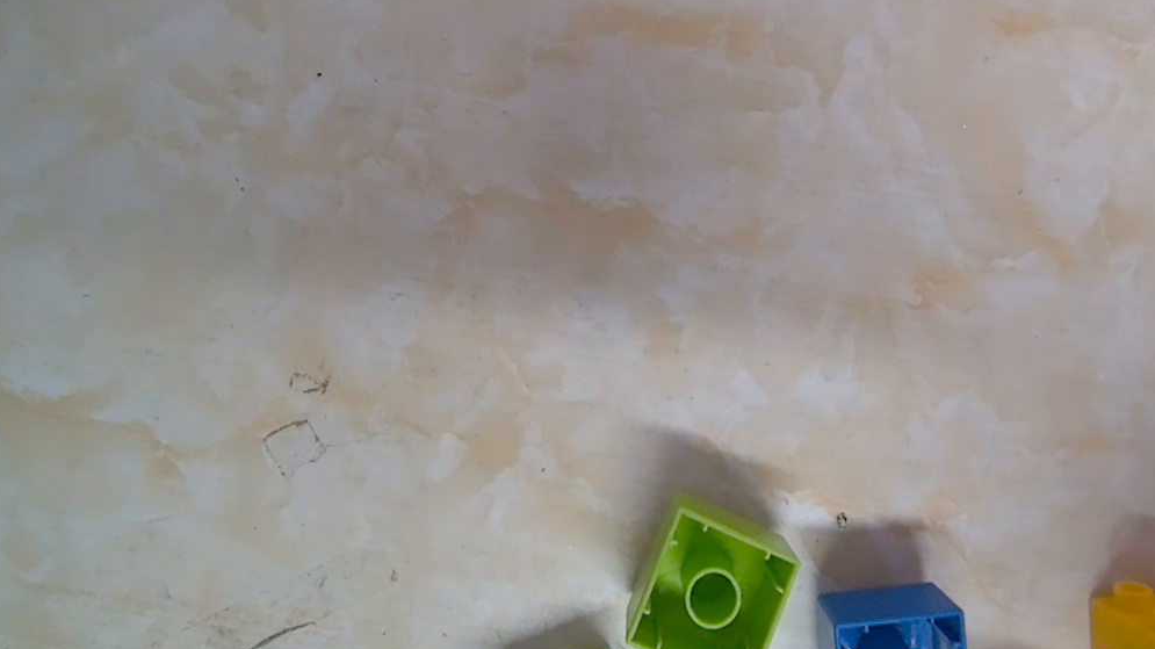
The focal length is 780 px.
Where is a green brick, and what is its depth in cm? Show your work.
Location: (706, 607)
Endpoints: (648, 566), (777, 621)
Apparent span = sqrt((777 - 648)^2 + (621 - 566)^2) = 140 px
Real span: about 3.3 cm
Distance from the camera = focal length * real span / apparent span = 780 * 3.3 / 140 = 18.4 cm
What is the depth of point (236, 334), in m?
0.198
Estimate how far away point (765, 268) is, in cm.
20.9
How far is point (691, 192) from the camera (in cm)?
20.8
